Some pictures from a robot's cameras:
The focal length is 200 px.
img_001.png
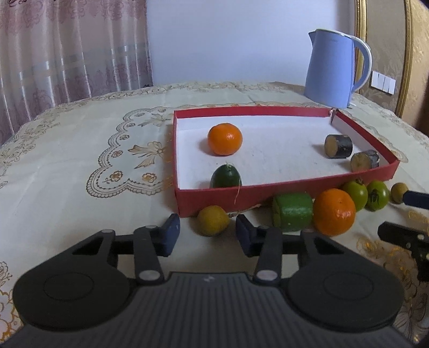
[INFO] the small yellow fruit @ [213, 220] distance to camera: 0.151 metres
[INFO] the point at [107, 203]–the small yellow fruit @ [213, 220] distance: 0.116 metres
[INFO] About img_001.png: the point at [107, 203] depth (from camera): 0.185 metres
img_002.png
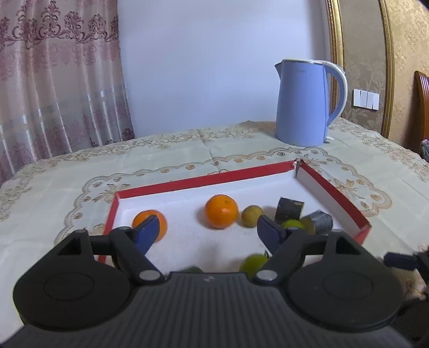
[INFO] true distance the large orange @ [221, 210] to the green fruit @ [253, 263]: 0.083 metres
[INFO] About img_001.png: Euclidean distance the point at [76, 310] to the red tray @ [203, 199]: 0.130 metres
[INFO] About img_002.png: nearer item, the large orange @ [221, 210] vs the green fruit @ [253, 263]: the green fruit
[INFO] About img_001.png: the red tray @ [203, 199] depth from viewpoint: 0.161 metres
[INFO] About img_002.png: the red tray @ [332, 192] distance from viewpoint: 0.254 metres
